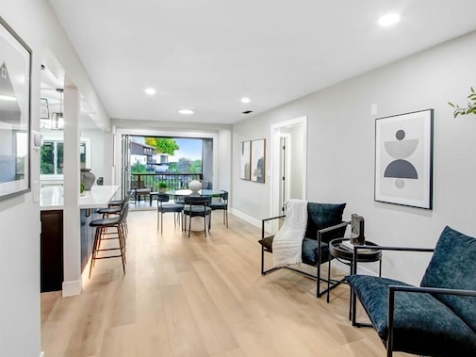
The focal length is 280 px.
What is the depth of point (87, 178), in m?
4.000
